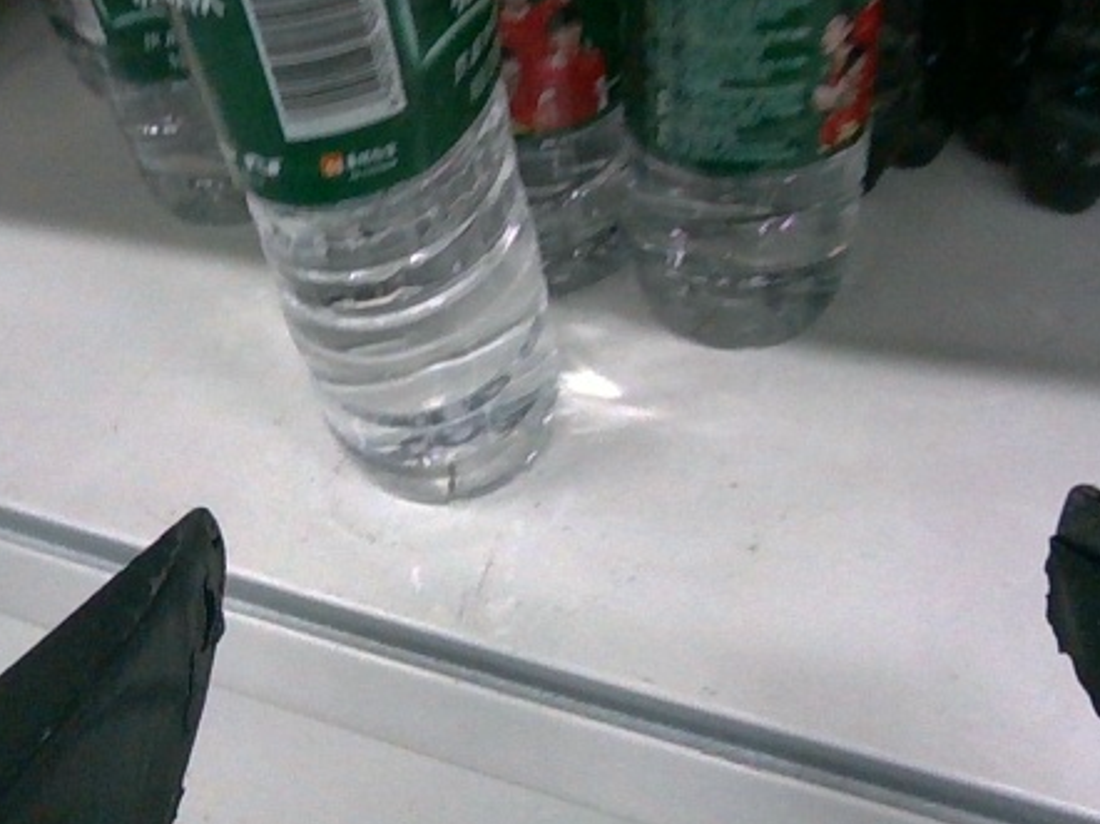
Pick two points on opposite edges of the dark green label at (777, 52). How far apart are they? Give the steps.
Actual size ≈ 5.6 cm
Edge pixels: (624, 55), (873, 51)
Apparent size = √((873 − 624)² + (55 − 51)²) = 249 px
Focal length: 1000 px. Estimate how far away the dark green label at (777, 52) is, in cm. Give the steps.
Distance from the camera = focal length × actual size / apparent size = 1000 × 5.6 / 249 = 22.5 cm
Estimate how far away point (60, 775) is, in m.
0.069
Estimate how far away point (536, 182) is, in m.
0.270
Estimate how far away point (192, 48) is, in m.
0.163
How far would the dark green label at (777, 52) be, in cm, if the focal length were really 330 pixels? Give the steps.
Distance from the camera = focal length × actual size / apparent size = 330 × 5.6 / 249 = 7.4 cm
